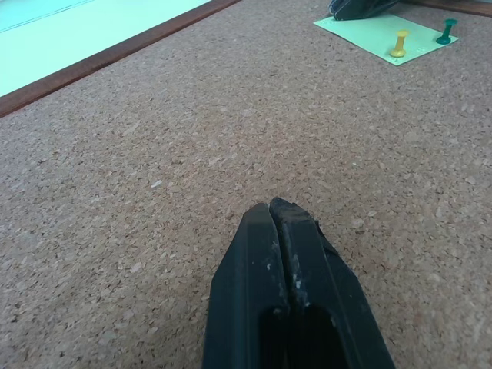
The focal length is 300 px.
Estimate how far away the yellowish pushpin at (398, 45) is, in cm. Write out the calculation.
Real size ≈ 1.6 cm
Edges: (397, 57), (401, 30)
Size in the image = √((401 − 397)² + (57 − 30)²) = 27 px
Distance from the camera = focal length × real size ÷ size in the image = 300 × 1.6 ÷ 27 = 17.8 cm
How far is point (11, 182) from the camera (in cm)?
13.0
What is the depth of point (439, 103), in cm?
14.2
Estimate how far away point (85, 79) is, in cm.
18.2
